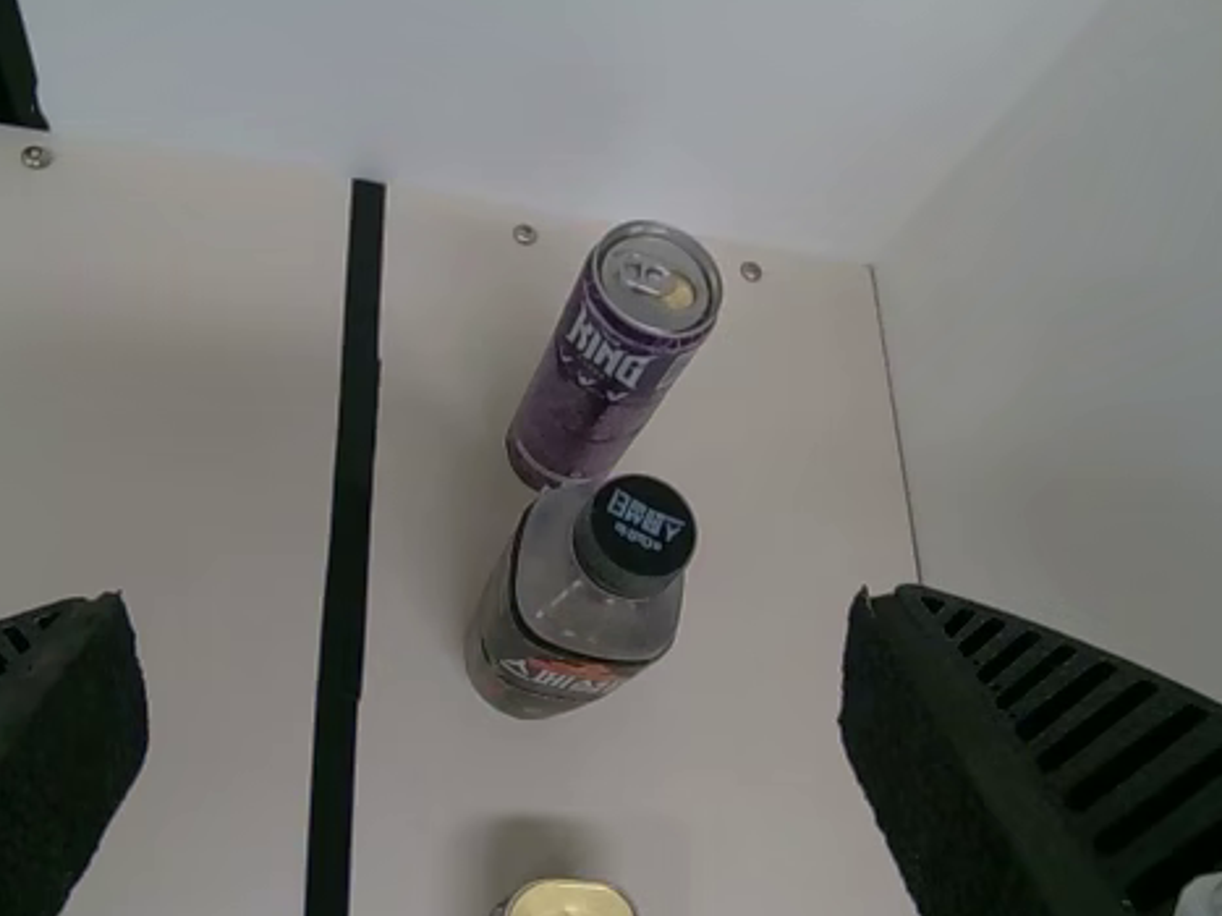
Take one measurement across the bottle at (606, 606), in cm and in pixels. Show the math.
Actual size ≈ 7.2 cm
Endpoints: (498, 563), (672, 633)
Apparent size = sqrt((672 - 498)^2 + (633 - 563)^2) = 188 px
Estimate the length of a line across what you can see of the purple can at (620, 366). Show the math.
Actual size ≈ 5.1 cm
Endpoints: (556, 334), (666, 389)
Apparent size = sqrt((666 - 556)^2 + (389 - 334)^2) = 123 px
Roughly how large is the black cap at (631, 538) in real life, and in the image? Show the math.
Actual size ≈ 4.2 cm
Endpoints: (592, 579), (677, 493)
Apparent size = sqrt((677 - 592)^2 + (579 - 493)^2) = 121 px
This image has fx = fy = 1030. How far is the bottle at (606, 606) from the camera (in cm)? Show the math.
Distance from the camera = focal length * actual size / apparent size = 1030 * 7.2 / 188 = 39.4 cm
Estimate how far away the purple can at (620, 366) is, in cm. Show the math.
Distance from the camera = focal length * actual size / apparent size = 1030 * 5.1 / 123 = 42.7 cm
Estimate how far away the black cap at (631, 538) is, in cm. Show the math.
Distance from the camera = focal length * actual size / apparent size = 1030 * 4.2 / 121 = 35.8 cm
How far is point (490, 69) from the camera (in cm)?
50.4
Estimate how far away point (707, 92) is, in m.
0.522
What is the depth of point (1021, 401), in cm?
51.2
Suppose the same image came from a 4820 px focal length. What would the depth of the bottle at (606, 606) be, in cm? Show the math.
Distance from the camera = focal length * actual size / apparent size = 4820 * 7.2 / 188 = 184.6 cm
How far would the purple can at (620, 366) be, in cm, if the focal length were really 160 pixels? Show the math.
Distance from the camera = focal length * actual size / apparent size = 160 * 5.1 / 123 = 6.6 cm
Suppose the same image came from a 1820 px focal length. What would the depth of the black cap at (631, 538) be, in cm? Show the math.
Distance from the camera = focal length * actual size / apparent size = 1820 * 4.2 / 121 = 63.2 cm
